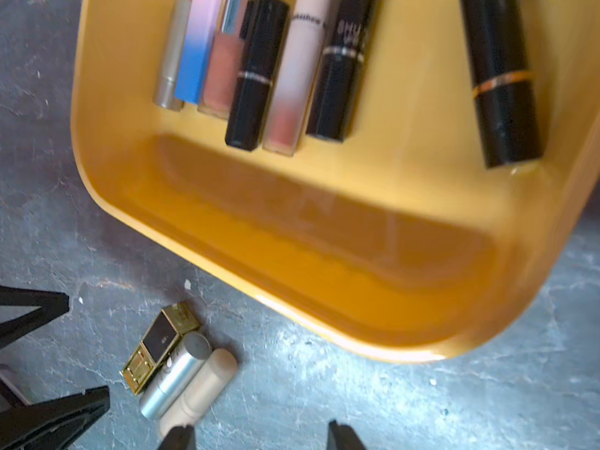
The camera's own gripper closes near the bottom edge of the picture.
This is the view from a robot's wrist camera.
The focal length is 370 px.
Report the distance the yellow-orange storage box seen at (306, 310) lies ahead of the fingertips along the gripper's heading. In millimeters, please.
about 60 millimeters
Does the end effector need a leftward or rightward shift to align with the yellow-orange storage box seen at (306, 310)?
right
